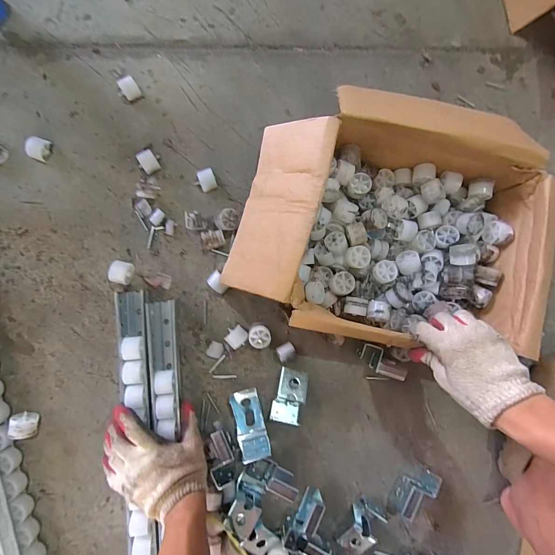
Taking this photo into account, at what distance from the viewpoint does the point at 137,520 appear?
1.464 feet

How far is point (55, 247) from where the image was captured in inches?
19.42

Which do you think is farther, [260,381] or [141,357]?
[260,381]

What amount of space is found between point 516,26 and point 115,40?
0.760 m

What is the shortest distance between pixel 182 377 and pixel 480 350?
0.422m

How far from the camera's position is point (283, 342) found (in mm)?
519

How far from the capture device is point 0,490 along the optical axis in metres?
0.442

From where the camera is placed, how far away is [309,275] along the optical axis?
494mm

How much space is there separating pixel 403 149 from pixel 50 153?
0.567 metres

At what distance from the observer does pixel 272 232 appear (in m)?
0.442

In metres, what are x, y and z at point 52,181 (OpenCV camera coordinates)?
(-0.365, -0.156, 0.497)

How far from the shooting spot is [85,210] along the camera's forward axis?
0.497 m

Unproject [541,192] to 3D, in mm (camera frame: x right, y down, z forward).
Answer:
(384, -124, 446)

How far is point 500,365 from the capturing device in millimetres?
339

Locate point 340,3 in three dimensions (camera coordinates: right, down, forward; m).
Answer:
(0.119, -0.518, 0.580)

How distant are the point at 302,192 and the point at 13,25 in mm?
570

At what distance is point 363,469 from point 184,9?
86.4 cm

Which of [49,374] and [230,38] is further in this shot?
[230,38]

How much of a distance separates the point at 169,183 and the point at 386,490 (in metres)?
0.637

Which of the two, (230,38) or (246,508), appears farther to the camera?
(230,38)

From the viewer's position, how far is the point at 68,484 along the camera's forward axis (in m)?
0.481
